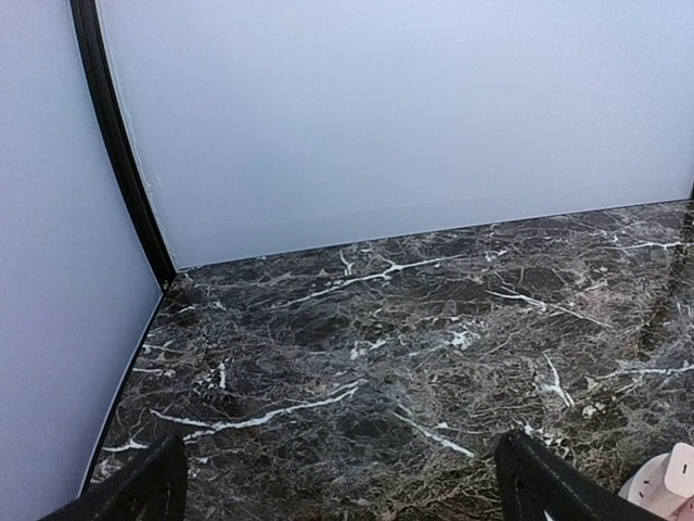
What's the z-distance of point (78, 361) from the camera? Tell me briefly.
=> Point (78, 361) lies at roughly 368 mm from the camera.
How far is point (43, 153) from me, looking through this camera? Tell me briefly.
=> Along the camera's viewing axis, point (43, 153) is 342 mm out.
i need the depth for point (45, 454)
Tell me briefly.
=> Looking through the camera, point (45, 454) is about 265 mm away.
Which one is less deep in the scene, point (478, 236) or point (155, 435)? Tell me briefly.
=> In the depth comparison of point (478, 236) and point (155, 435), the closer one is point (155, 435).
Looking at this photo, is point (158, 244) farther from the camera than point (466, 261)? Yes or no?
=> Yes
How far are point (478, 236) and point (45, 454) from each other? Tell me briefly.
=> From point (478, 236) to point (45, 454) it is 651 mm.
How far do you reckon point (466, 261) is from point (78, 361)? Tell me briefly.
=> The vector from point (466, 261) to point (78, 361) has a length of 537 mm.
